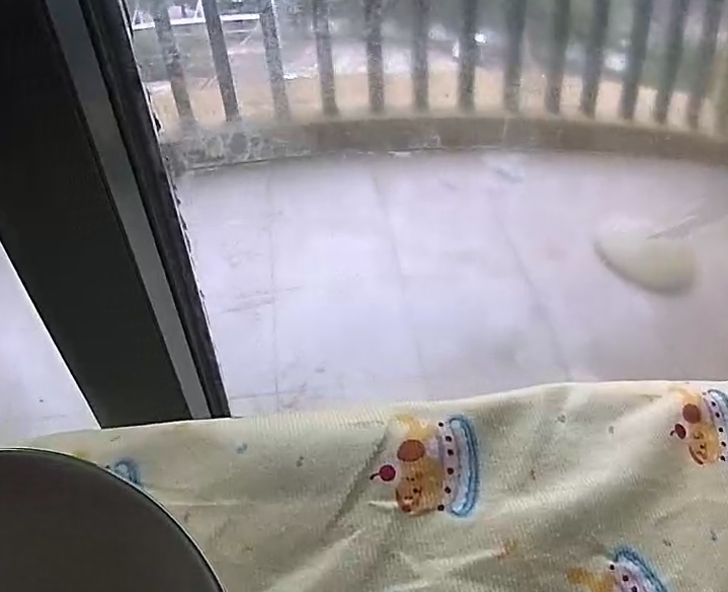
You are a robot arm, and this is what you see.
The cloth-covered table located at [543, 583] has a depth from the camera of 7 inches.
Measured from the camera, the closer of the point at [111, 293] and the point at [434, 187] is the point at [111, 293].
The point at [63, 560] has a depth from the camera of 5 inches.
